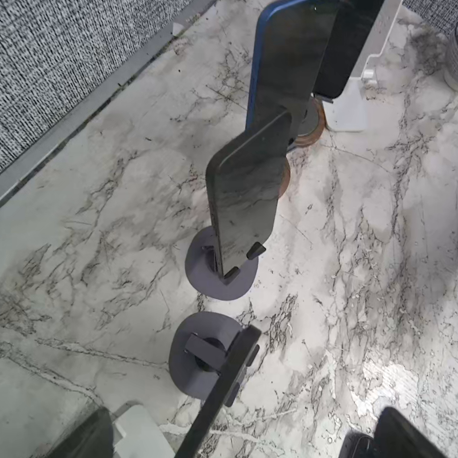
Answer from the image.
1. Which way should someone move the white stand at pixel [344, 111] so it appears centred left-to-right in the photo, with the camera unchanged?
left
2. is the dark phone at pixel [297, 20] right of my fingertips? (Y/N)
Y
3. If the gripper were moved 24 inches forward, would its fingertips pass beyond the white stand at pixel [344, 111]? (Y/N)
Y
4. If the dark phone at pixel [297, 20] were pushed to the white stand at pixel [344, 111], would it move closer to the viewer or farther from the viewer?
farther
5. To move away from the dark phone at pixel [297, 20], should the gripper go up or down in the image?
down
